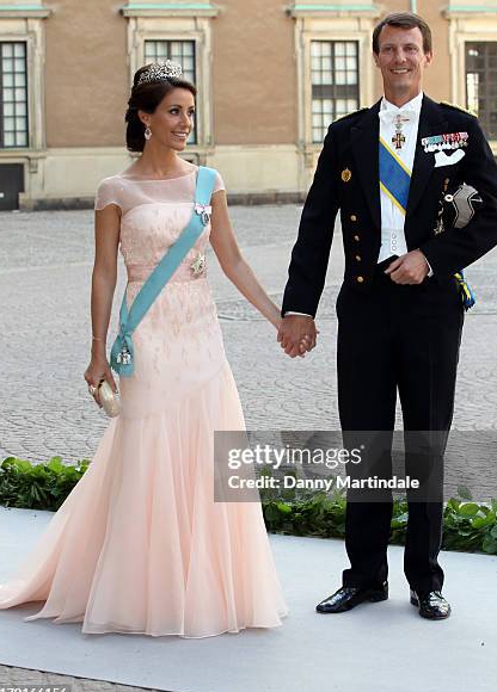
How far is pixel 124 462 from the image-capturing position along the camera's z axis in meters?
9.55

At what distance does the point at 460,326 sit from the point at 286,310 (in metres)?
0.70

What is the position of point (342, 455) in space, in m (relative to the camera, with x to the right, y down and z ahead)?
(0.47, 0.55, 14.31)

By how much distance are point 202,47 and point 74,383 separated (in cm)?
4770

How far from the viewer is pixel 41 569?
9.92 metres

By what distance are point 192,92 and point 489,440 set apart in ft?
21.0

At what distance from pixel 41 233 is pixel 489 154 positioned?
4160 centimetres

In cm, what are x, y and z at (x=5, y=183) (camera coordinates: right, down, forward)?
(-563, -378, 6571)

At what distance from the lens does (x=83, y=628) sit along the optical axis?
369 inches

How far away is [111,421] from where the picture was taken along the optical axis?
9.80 m

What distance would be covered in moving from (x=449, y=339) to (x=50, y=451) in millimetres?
6328

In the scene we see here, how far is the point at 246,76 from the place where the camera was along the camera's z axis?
67925mm

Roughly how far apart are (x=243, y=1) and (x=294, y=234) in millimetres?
19990

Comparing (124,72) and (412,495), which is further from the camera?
(124,72)

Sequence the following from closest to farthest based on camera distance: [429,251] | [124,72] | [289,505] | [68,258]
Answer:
[429,251]
[289,505]
[68,258]
[124,72]

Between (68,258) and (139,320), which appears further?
(68,258)

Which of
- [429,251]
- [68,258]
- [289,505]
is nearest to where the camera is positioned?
[429,251]

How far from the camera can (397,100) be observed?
9448mm

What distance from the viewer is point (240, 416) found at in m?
9.77

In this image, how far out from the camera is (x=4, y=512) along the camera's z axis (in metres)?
13.0

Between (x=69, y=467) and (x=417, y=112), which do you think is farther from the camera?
(x=69, y=467)

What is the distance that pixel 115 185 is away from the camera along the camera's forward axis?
380 inches

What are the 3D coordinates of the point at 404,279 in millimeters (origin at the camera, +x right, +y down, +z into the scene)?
(503, -214, 9147)
